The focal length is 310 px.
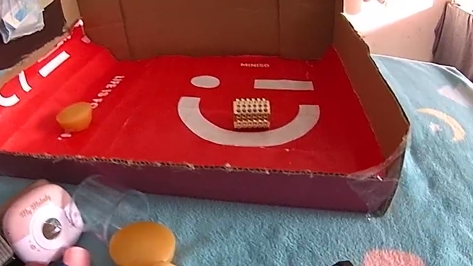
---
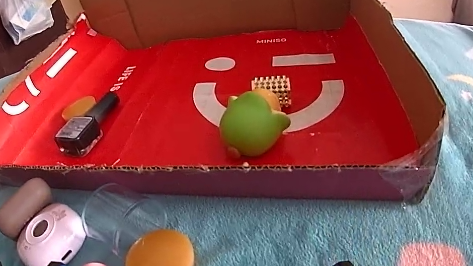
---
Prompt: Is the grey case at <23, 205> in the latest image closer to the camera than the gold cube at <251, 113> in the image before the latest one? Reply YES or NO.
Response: YES

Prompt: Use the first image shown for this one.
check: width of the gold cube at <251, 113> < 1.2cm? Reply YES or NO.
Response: NO

